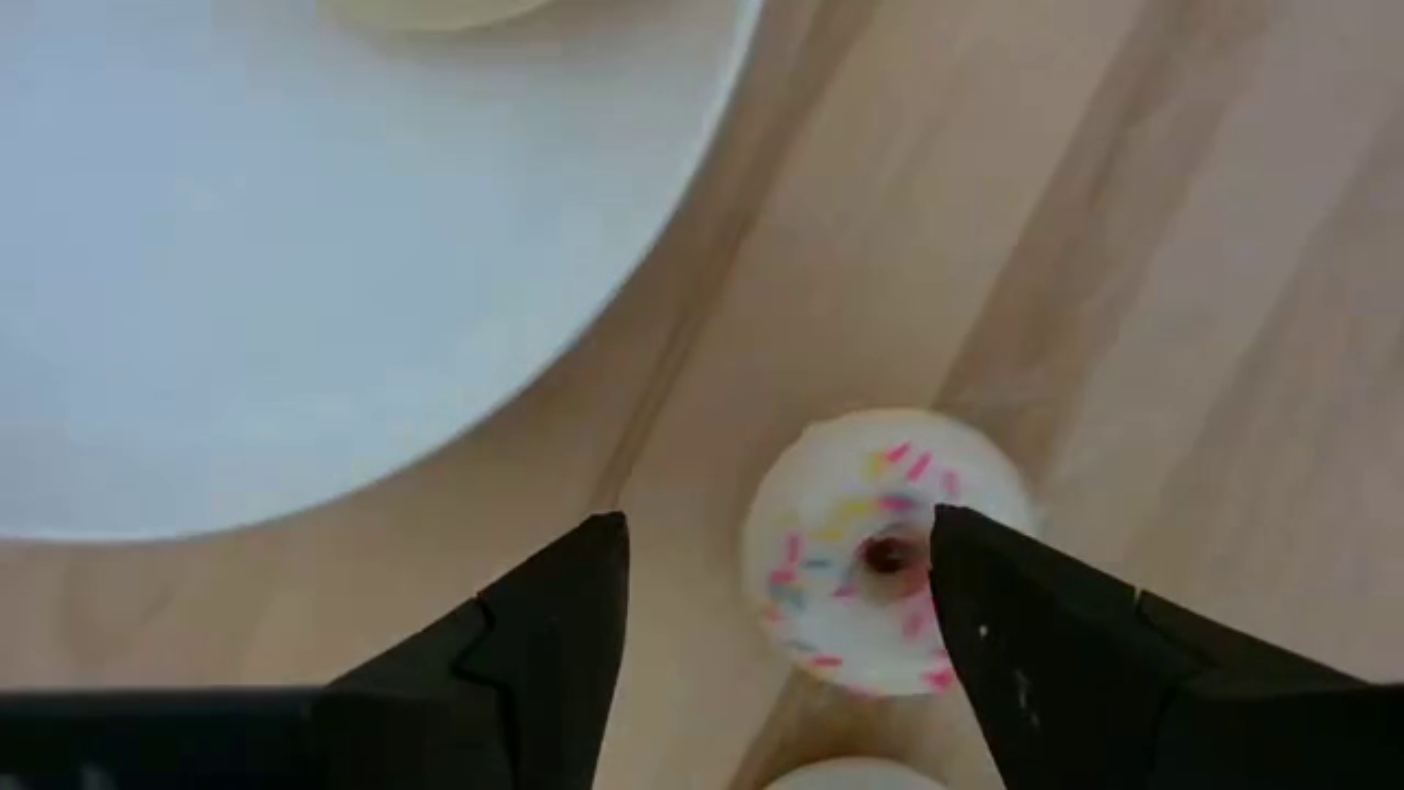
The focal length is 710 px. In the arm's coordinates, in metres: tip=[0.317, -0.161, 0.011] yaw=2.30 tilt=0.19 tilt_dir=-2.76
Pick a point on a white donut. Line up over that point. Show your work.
White donut: at (856, 486)
Where the gripper would land: (761, 499)
Gap right in the picture: about 0.015 m
Gap up in the picture: about 0.004 m
Picture right, in the arm's axes = (cos(yaw), sin(yaw)) = (cos(2.30), sin(2.30)) = (-0.666, 0.746)
Picture up, in the arm's axes = (-sin(yaw), cos(yaw)) = (-0.746, -0.666)
Move = gap right * picture right + gap up * picture up = 0.015 * (-0.666, 0.746) + 0.004 * (-0.746, -0.666) = (-0.013, 0.009) m
New position = tip + move = (0.317, -0.161) + (-0.013, 0.009) = (0.304, -0.152) m
Length of the move = sqrt((-0.013)^2 + 0.009^2) = 0.016 m
Lined up to begin with (within 0.02 m)? 0.016 < 0.02, so yes
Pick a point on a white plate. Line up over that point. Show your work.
White plate: at (334, 218)
Where the gripper would land: (761, 499)
Gap right in the picture: about -0.069 m
Gap up in the picture: about 0.048 m
Picture right, in the arm's axes = (cos(yaw), sin(yaw)) = (cos(2.30), sin(2.30)) = (-0.666, 0.746)
Picture up, in the arm's axes = (-sin(yaw), cos(yaw)) = (-0.746, -0.666)
Move = gap right * picture right + gap up * picture up = -0.069 * (-0.666, 0.746) + 0.048 * (-0.746, -0.666) = (0.010, -0.083) m
New position = tip + move = (0.317, -0.161) + (0.010, -0.083) = (0.327, -0.244) m
Length of the move = sqrt(0.010^2 + (-0.083)^2) = 0.084 m
Lined up to begin with (within 0.02 m)? 0.084 >= 0.02, so no
